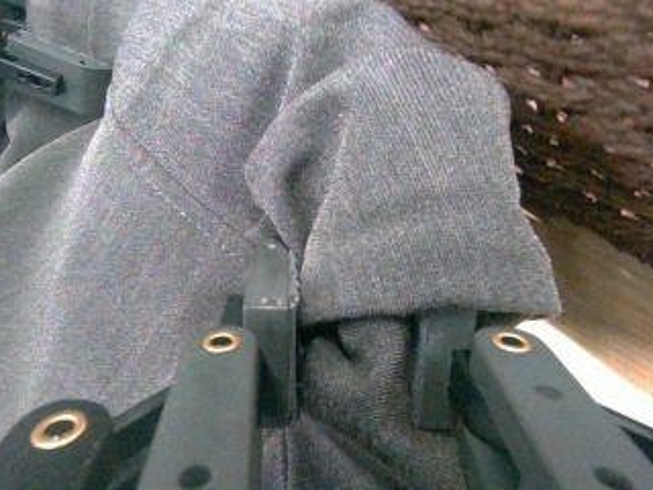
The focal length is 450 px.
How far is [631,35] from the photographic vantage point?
0.095 metres

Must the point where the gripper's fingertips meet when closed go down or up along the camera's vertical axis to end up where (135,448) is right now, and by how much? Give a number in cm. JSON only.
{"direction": "down", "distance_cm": 2.2}

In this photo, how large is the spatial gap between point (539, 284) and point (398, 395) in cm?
3.1

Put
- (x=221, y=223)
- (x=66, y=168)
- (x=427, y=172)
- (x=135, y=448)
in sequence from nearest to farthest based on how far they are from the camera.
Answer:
(x=135, y=448) → (x=427, y=172) → (x=221, y=223) → (x=66, y=168)

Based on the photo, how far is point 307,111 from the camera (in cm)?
8.9

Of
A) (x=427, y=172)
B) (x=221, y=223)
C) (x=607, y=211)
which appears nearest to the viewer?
(x=427, y=172)

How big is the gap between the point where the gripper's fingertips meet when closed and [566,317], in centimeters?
9.1

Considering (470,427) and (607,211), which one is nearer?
(470,427)

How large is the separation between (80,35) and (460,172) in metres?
0.189

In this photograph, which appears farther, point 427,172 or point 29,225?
point 29,225

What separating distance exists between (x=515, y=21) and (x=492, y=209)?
6.3cm

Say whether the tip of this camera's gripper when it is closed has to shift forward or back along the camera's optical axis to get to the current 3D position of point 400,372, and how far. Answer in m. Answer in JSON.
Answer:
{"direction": "back", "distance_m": 0.032}

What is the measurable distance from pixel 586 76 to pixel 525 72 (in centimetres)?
1.7

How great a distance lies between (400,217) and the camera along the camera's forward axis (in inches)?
3.16

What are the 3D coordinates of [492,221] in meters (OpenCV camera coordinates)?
(0.029, -0.004, 0.079)

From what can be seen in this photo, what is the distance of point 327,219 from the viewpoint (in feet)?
0.273

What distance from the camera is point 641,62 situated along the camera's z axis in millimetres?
98

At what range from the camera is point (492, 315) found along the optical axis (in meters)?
0.081

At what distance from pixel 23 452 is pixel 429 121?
7.9 cm

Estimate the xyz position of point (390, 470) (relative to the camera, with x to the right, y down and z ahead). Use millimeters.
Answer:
(11, 40, 79)

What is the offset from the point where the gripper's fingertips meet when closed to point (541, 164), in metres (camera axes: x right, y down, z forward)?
(0.067, -0.032, 0.034)

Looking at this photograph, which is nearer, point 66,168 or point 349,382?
point 349,382

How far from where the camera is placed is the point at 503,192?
80 mm

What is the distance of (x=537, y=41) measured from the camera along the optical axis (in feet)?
0.371

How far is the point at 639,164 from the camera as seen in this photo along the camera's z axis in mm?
118

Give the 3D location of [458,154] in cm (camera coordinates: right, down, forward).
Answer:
(2.4, -1.6, 8.2)

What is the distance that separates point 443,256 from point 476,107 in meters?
0.029
